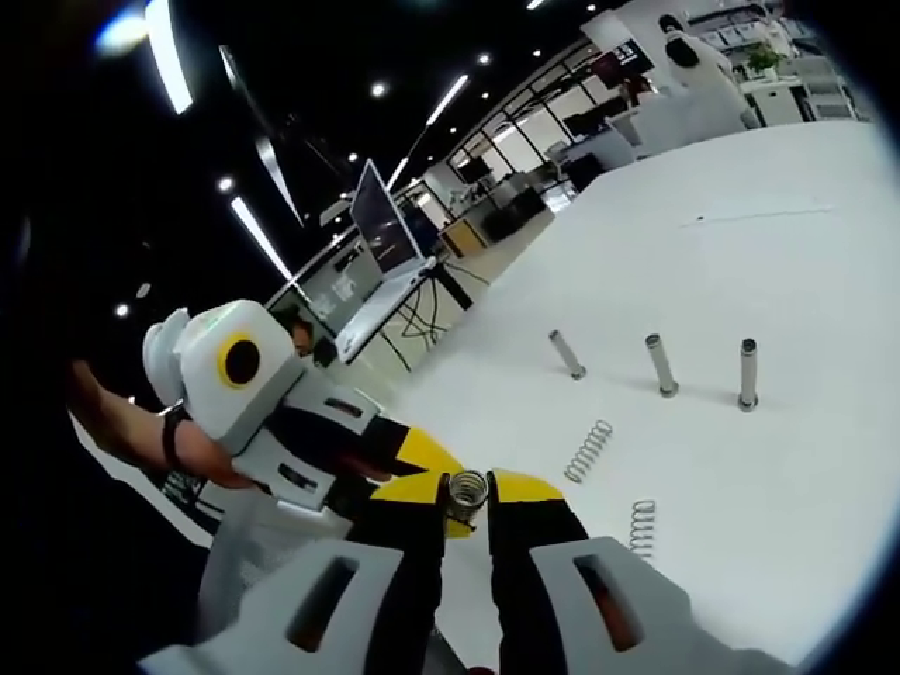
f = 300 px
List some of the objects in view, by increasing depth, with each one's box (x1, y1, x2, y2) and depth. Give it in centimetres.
metal pin: [645, 333, 679, 398]; 19.4 cm
metal pin: [550, 330, 586, 380]; 28.3 cm
laptop: [335, 159, 436, 364]; 62.1 cm
white chair: [544, 141, 570, 180]; 419.2 cm

